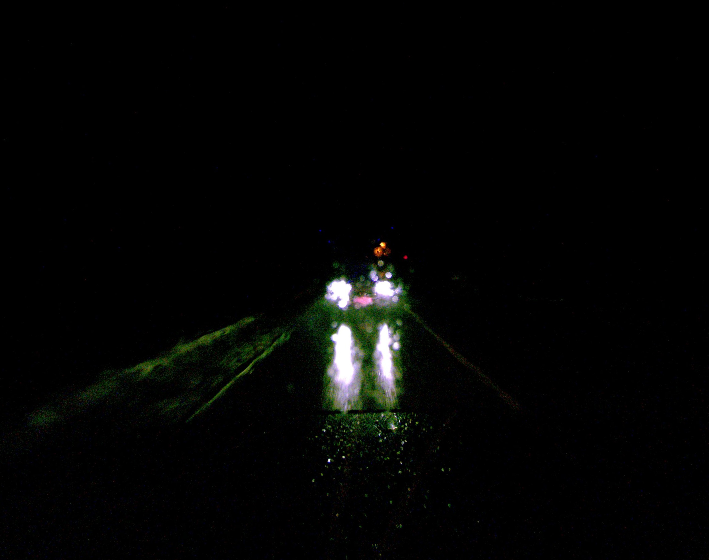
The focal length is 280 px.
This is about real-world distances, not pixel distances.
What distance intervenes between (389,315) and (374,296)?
835mm

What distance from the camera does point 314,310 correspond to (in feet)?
34.8

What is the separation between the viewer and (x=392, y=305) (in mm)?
11774

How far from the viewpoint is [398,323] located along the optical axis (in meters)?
8.16

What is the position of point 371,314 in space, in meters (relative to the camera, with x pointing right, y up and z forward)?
(0.57, -1.14, 9.37)

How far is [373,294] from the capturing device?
398 inches

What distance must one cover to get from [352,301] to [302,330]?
2.19m

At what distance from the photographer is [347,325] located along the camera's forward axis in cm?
820

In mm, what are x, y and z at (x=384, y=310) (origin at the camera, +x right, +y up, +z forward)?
(1129, -1135, 10516)

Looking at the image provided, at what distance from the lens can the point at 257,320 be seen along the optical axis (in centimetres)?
872

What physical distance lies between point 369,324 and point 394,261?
60.1 metres

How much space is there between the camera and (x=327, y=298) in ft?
46.9

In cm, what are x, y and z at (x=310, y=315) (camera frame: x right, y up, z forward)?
(-149, -123, 964)

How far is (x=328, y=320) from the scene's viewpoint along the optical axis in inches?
359

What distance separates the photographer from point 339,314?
10.1m

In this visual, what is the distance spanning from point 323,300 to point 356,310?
431 cm

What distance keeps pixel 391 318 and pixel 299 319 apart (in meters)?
2.94

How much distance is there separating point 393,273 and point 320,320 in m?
42.8
